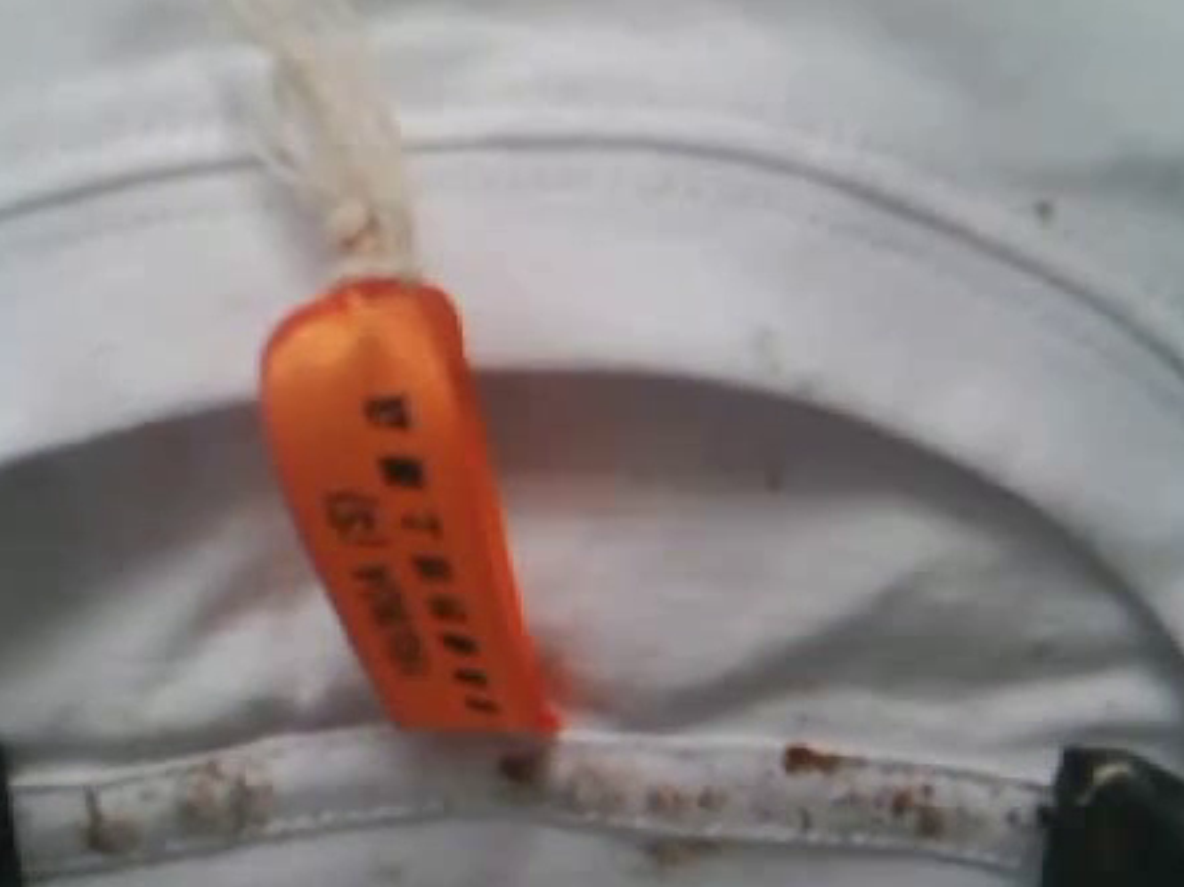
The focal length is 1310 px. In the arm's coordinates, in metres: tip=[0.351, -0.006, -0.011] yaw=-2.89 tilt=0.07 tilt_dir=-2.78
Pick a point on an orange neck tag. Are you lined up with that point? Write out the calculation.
Orange neck tag: at (402, 511)
Spot straight below the gripper: (537, 809)
Offset right in the image: about -0.012 m
Offset up in the image: about 0.037 m
Image right, in the arm's axes = (cos(yaw), sin(yaw)) = (cos(-2.89), sin(-2.89)) = (-0.969, -0.249)
Image up, in the arm's axes = (-sin(yaw), cos(yaw)) = (0.249, -0.969)
Move = offset right * image right + offset up * image up = -0.012 * (-0.969, -0.249) + 0.037 * (0.249, -0.969) = (0.021, -0.033) m
Target = tip + move = (0.351, -0.006) + (0.021, -0.033) = (0.372, -0.039) m
Distance to move = sqrt(0.021^2 + (-0.033)^2) = 0.039 m
Lined up (within 0.02 m)? 0.039 >= 0.02, so no
